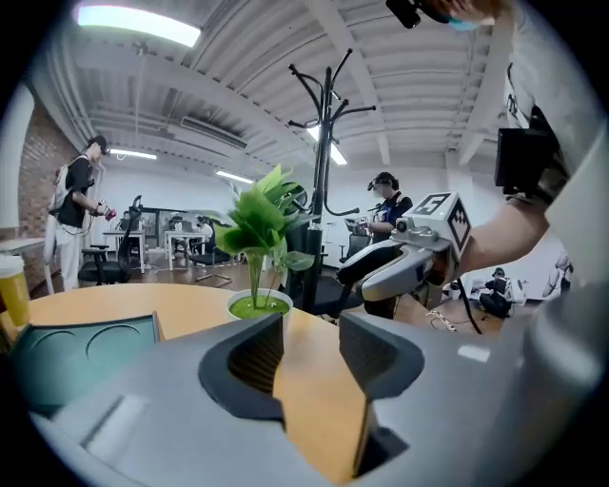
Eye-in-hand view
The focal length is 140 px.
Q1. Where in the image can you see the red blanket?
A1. can't see any red blanket

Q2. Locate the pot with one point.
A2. 259,306

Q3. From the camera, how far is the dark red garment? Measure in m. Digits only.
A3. not found

